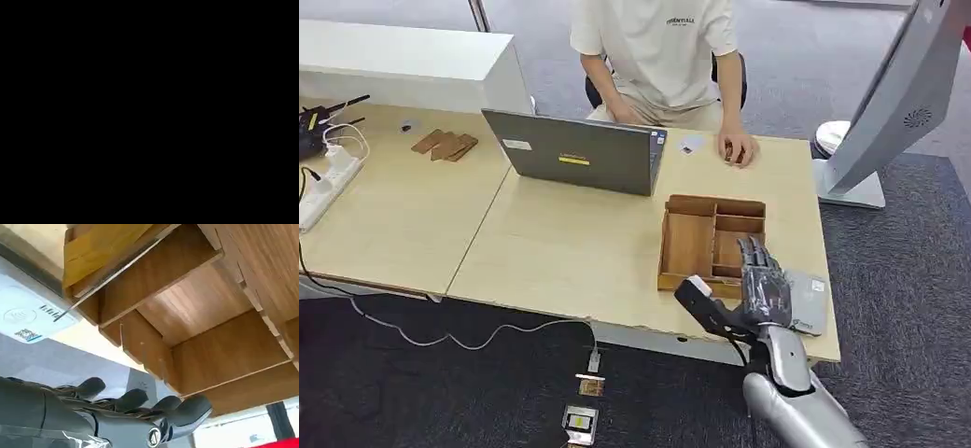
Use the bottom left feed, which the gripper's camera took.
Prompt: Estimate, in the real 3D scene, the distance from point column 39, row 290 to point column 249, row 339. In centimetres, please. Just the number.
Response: 18.2

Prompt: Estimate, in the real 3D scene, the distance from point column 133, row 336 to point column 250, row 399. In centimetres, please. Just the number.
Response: 10.8

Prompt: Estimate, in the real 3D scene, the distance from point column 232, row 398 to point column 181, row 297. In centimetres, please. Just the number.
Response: 9.6

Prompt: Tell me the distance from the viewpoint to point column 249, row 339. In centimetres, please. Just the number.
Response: 22.1

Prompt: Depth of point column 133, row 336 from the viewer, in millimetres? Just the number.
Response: 224

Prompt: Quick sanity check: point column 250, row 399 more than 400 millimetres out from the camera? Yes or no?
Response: no

